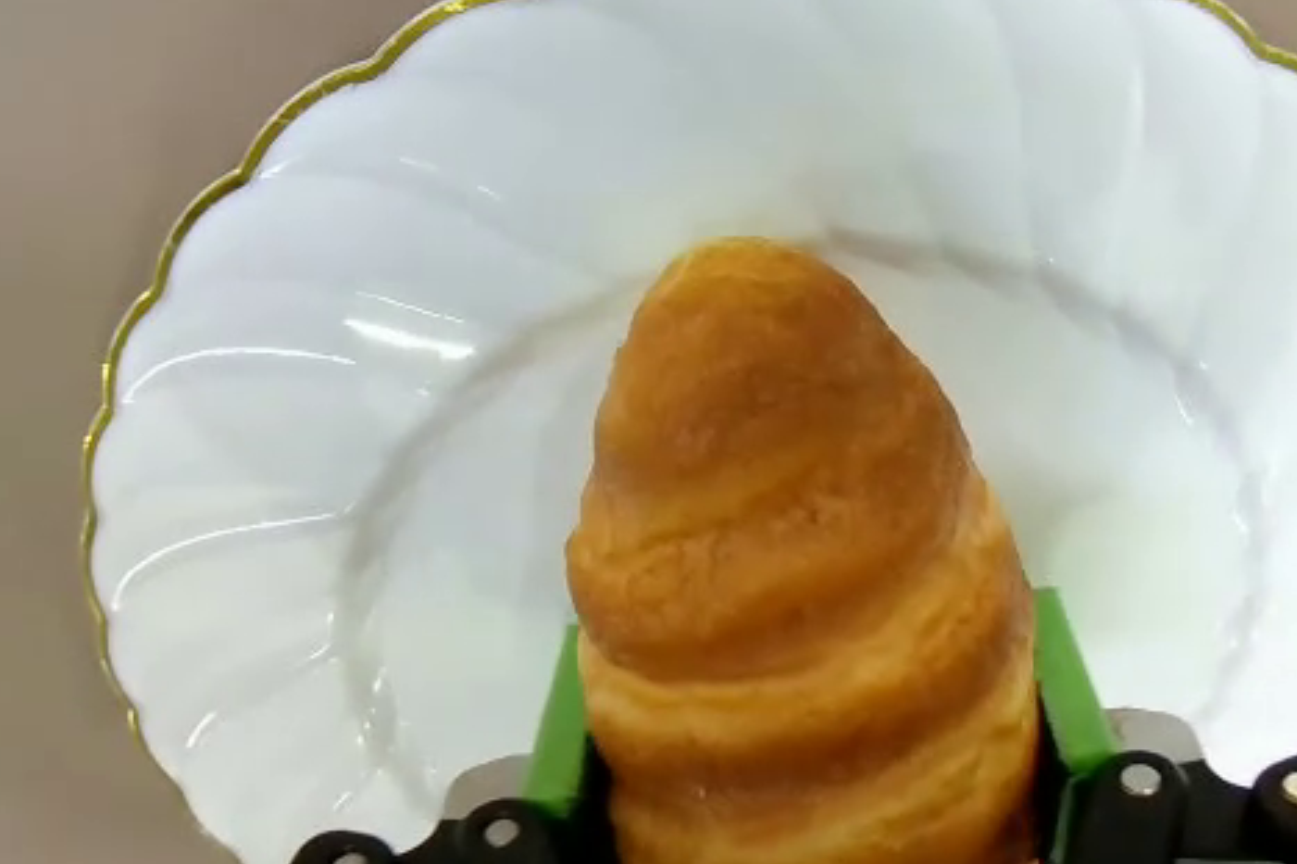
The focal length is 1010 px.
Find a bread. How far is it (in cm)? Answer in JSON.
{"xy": [798, 576], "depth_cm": 10.3}
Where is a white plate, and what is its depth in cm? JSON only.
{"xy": [1173, 287], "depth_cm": 11.6}
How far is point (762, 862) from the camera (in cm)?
10.4
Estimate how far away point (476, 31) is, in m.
0.095
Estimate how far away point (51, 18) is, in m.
0.100
